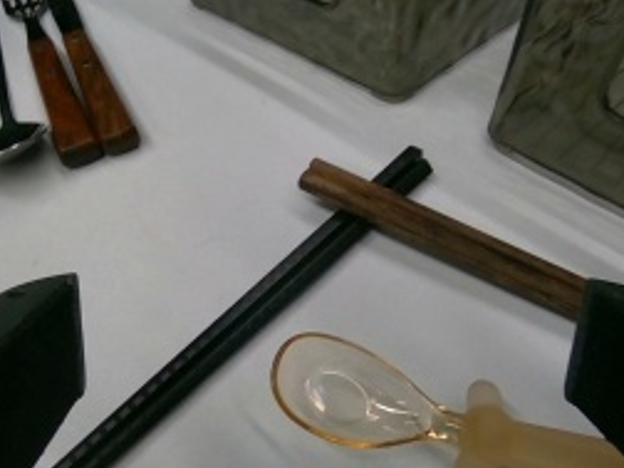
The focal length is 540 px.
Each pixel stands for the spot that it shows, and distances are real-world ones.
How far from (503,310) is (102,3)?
0.904 ft

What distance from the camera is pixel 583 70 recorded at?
0.174m

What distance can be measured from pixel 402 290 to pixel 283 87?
0.117 meters

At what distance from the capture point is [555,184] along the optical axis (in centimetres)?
20.4

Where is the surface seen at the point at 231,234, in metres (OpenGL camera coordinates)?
(-0.029, 0.000, -0.188)

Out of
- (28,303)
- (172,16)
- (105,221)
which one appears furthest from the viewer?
(172,16)

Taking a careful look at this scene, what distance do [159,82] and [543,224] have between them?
17.5 cm

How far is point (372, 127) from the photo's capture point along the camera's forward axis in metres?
0.225

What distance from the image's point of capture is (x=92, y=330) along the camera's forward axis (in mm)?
162

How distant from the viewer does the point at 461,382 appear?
15.2 cm

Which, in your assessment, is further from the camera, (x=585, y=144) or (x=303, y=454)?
(x=585, y=144)

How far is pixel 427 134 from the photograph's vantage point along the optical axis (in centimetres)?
22.2

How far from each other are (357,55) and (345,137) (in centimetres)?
3.8

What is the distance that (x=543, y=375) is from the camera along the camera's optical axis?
0.506 ft

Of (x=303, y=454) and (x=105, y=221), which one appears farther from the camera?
(x=105, y=221)

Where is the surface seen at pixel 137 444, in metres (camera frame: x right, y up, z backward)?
(-0.047, -0.057, -0.139)

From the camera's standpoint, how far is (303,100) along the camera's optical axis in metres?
0.238
